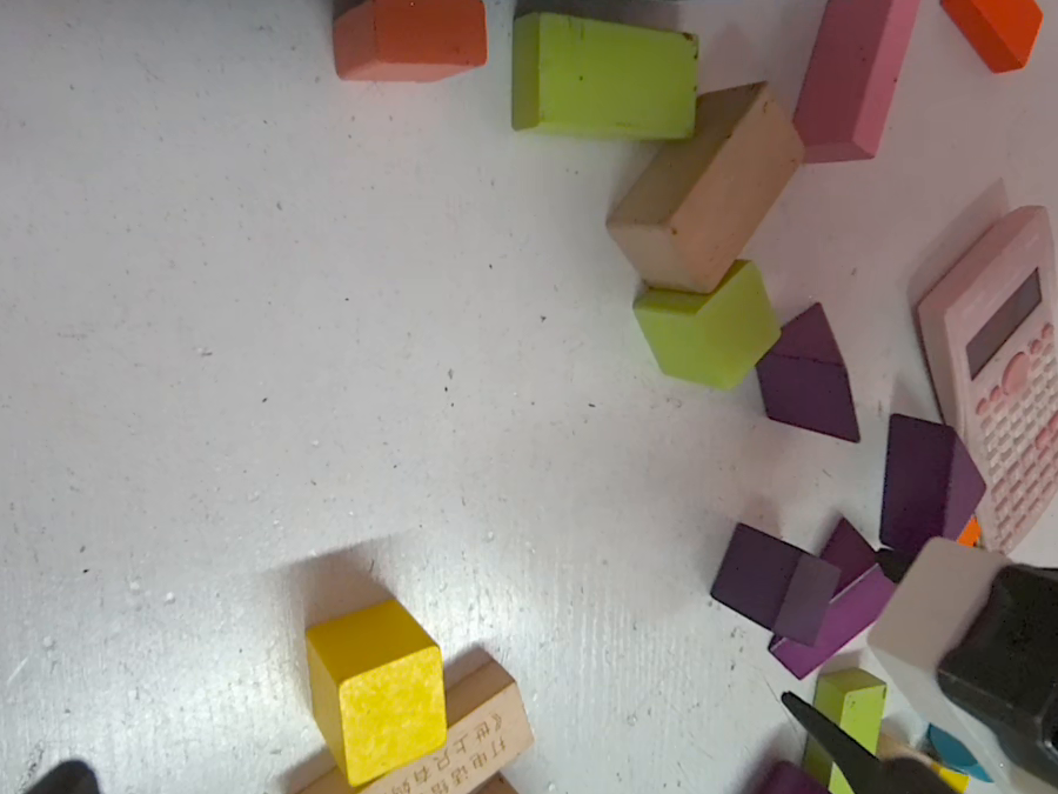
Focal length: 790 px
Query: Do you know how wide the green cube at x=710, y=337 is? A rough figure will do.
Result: 4 cm
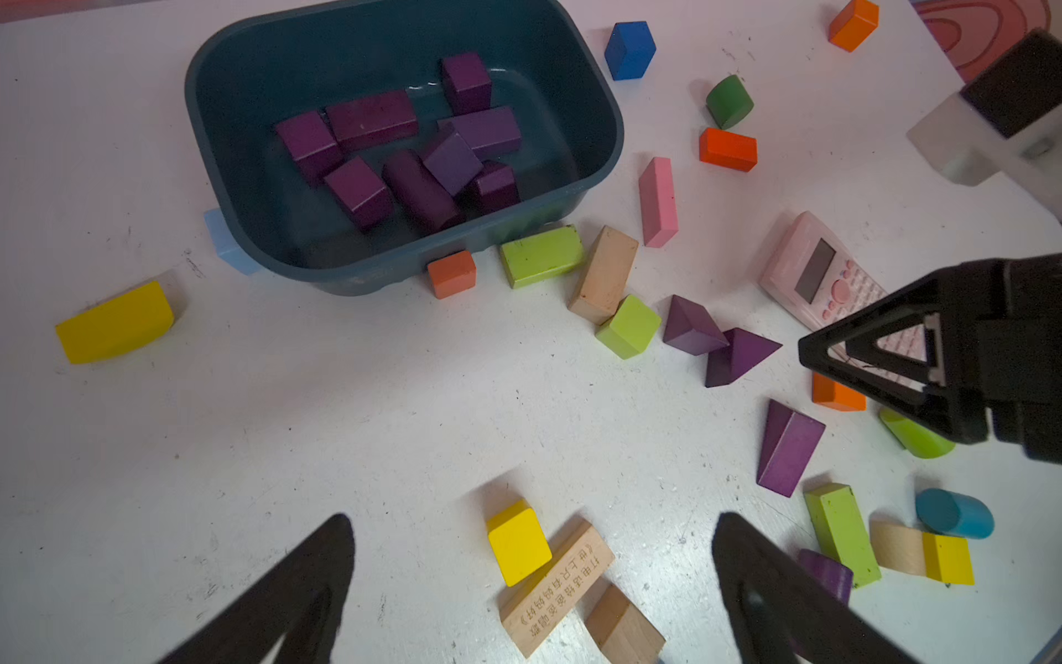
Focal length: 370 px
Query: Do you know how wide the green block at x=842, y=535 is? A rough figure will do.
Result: 3 cm
